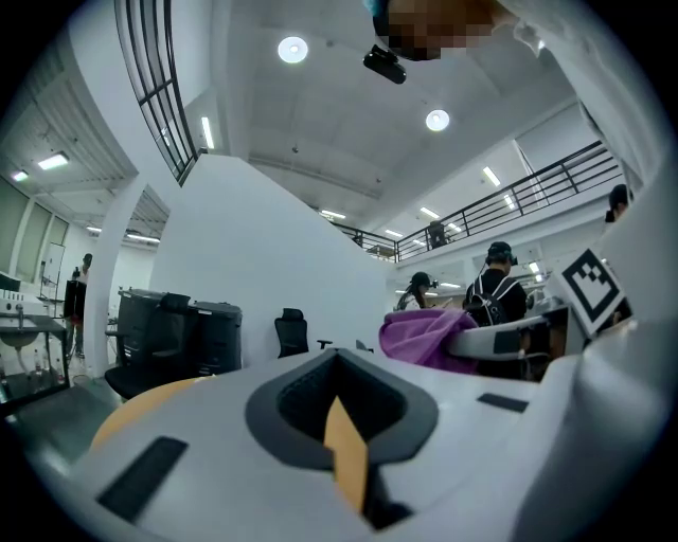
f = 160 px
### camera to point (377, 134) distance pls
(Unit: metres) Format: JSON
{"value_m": 3.90}

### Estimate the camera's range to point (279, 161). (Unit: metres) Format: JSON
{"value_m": 4.96}

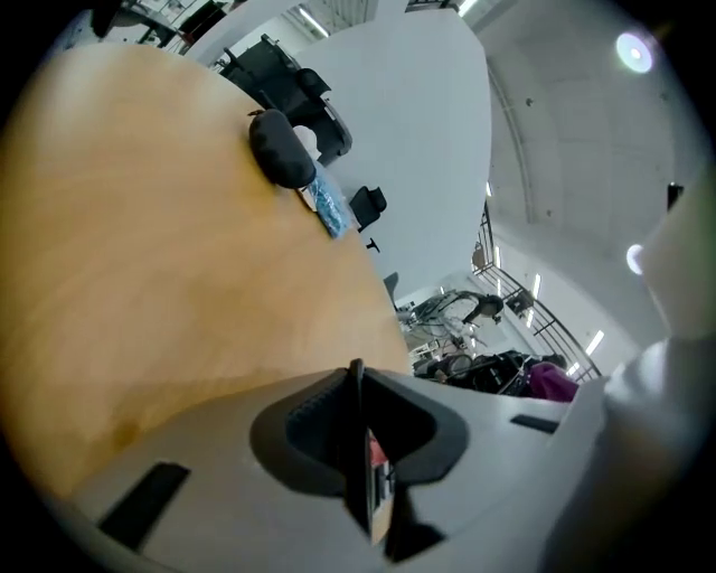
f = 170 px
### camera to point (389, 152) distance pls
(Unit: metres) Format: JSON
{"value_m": 1.66}

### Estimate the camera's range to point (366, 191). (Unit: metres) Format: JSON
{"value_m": 1.79}

